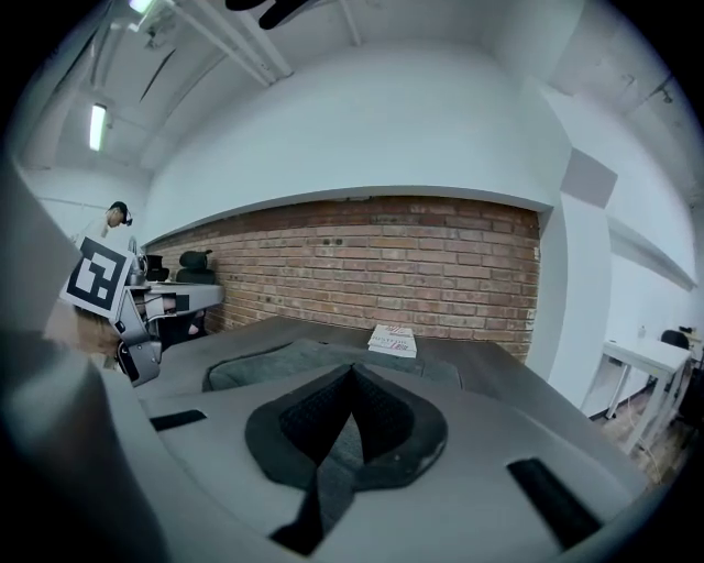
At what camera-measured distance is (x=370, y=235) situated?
0.796 meters

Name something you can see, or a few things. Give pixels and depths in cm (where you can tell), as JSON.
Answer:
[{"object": "book", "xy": [395, 340], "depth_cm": 62.8}, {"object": "bag", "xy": [270, 362]}]

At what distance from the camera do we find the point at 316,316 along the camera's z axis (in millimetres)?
881

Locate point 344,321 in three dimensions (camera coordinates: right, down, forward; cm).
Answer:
(-4.9, 20.0, 83.8)

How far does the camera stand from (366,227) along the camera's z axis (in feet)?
2.623

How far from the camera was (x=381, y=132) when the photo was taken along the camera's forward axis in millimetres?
629

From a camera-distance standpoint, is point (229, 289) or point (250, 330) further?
point (229, 289)

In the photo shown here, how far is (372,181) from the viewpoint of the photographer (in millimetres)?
649

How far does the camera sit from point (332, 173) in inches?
27.40

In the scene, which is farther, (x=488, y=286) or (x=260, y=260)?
(x=260, y=260)

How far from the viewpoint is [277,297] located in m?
0.946

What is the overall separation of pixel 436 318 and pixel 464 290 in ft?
0.608

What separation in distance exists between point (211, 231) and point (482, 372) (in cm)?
193.7

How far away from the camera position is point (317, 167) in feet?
2.350

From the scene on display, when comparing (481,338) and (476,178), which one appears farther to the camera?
(481,338)

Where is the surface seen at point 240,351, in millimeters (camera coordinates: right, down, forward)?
(-381, 229, 466)

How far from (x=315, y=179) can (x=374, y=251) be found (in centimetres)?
46.0

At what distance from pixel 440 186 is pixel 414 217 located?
0.190 metres
